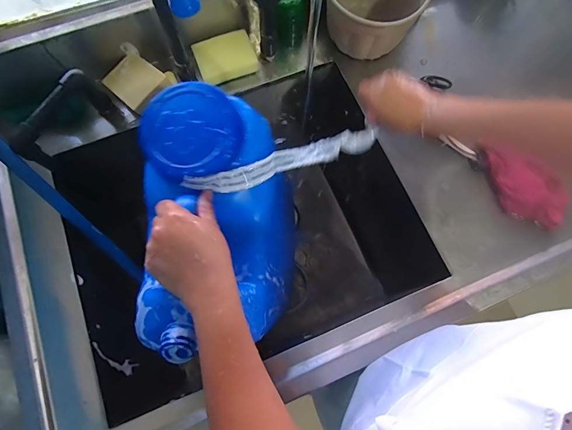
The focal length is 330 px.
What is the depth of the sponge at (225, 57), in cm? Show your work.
Opposite edges: (198, 67), (253, 48)
Physical size: about 10.1 cm
Size in pixels = sqrt((253 - 198)^2 + (67 - 48)^2) = 58 px
Depth = focal length * physical size / size in pixels = 330 * 10.1 / 58 = 57.5 cm
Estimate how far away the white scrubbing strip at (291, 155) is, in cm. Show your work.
Opposite edges: (183, 186), (378, 129)
Physical size: about 26.2 cm
Size in pixels = sqrt((378 - 183)^2 + (186 - 129)^2) = 203 px
Depth = focal length * physical size / size in pixels = 330 * 26.2 / 203 = 42.6 cm
